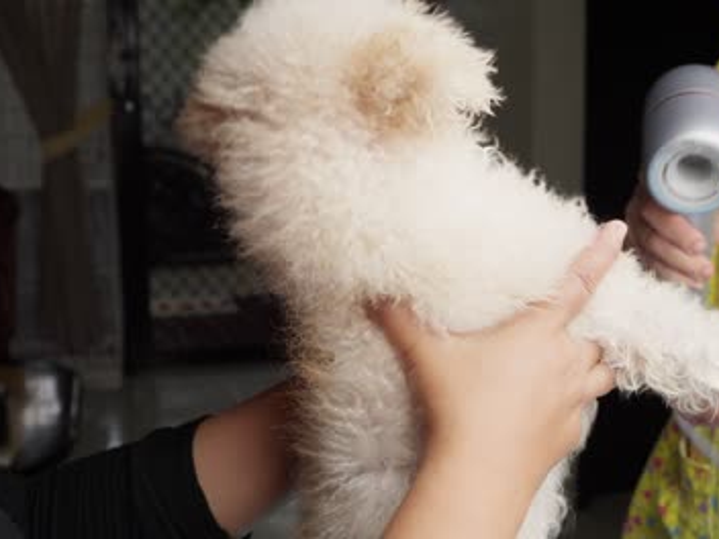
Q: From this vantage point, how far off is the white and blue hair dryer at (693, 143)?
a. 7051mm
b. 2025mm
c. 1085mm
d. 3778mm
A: c
